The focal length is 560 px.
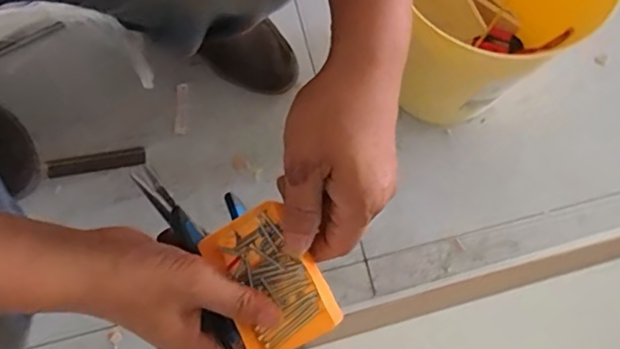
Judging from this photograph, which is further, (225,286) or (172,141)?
(172,141)

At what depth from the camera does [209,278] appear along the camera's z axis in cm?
36.5

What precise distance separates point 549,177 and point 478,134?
0.110m

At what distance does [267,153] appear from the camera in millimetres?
758

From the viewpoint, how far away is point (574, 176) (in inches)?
29.51

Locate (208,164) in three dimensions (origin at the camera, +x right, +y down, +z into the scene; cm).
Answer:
(-13.6, -1.3, 75.2)

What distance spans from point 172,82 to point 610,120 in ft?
2.008

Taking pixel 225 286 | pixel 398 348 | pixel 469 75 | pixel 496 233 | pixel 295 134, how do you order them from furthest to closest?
pixel 496 233, pixel 469 75, pixel 398 348, pixel 225 286, pixel 295 134

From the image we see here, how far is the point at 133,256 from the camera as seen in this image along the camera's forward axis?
361 millimetres

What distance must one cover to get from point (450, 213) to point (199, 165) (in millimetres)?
341

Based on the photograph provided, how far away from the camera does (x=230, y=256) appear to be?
1.322 feet

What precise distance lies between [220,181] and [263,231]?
0.365m

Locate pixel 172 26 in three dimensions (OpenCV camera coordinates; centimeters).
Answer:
(-9.7, -10.4, 38.8)

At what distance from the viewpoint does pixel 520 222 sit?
0.736 metres

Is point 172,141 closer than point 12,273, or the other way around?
point 12,273

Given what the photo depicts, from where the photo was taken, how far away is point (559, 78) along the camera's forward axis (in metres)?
0.777

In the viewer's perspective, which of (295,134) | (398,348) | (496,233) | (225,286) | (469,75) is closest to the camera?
(295,134)

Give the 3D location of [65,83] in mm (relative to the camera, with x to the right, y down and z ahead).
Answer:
(-328, -123, 751)

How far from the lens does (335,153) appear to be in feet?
1.063

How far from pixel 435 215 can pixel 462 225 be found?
37 mm

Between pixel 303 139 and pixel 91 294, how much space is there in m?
0.160

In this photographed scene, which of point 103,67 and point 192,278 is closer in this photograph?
point 192,278

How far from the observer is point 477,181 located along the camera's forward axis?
74.7 centimetres
